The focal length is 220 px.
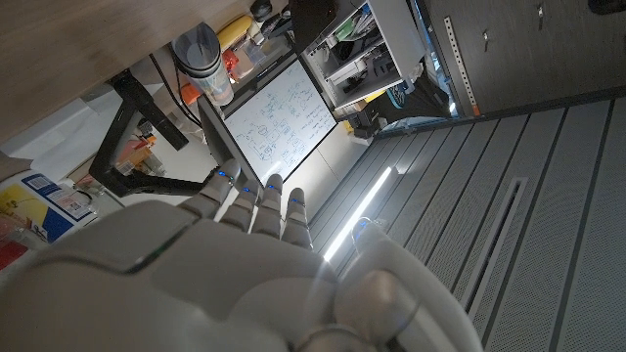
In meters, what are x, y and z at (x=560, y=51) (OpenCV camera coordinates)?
(1.722, -0.820, 1.481)

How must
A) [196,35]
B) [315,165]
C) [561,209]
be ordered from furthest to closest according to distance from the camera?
[315,165], [561,209], [196,35]

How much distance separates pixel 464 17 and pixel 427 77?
19.27 inches

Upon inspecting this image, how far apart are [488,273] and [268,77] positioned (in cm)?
212.2

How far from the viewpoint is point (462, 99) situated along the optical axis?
2138 millimetres

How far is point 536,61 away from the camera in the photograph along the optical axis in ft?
5.237

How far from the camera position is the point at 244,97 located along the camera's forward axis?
1.934 metres

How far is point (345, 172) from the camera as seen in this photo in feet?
9.437

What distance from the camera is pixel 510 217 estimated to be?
135.0 centimetres

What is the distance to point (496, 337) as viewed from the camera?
3.361 feet

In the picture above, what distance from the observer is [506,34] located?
1610mm

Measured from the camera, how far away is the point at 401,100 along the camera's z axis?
2152 millimetres

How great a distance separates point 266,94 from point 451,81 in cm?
178.4

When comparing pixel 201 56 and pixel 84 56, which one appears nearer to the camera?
pixel 84 56

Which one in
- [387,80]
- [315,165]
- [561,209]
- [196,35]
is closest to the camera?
[196,35]

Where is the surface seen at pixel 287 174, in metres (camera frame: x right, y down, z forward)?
(-0.218, -0.062, 2.179)

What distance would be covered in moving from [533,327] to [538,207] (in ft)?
2.177

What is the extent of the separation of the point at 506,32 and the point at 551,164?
0.942 metres

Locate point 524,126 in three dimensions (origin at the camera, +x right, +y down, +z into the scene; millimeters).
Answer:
(1746, -408, 1751)

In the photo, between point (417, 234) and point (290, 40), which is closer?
point (417, 234)

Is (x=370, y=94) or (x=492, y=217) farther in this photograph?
(x=370, y=94)

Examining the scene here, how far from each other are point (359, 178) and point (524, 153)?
1439 mm

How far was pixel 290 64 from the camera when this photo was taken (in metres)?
2.140
